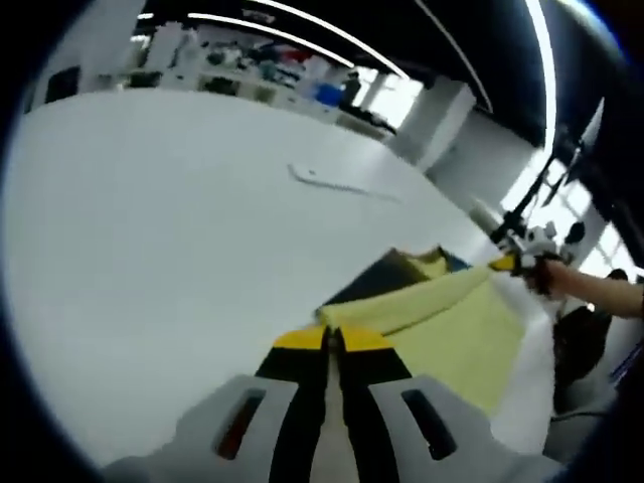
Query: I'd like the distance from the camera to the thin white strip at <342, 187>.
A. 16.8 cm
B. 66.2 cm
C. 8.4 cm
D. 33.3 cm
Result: D
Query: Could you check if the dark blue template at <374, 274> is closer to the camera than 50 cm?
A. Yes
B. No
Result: A
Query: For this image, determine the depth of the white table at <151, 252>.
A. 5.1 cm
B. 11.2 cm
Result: B
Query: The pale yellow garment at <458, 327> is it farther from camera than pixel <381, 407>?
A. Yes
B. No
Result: A
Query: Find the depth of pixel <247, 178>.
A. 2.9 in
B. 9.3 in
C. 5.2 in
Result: B
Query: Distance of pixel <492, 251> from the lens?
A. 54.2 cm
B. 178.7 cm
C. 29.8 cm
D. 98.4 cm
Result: A
